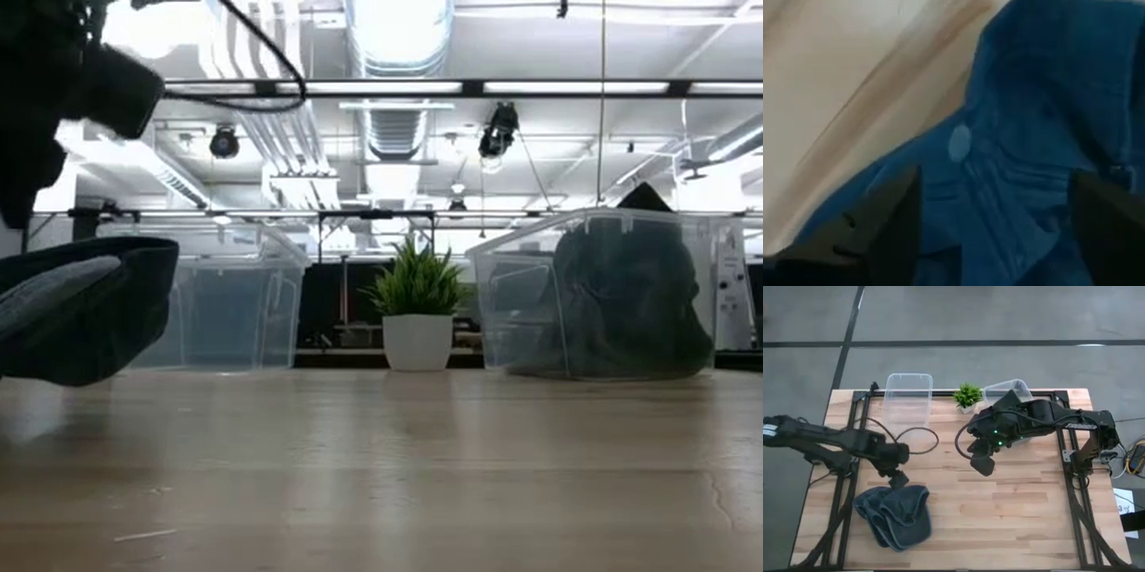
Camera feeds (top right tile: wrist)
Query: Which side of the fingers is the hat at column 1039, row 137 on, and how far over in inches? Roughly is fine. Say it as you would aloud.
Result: one inch to the right
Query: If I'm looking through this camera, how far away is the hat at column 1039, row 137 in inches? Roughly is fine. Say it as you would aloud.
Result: eight inches
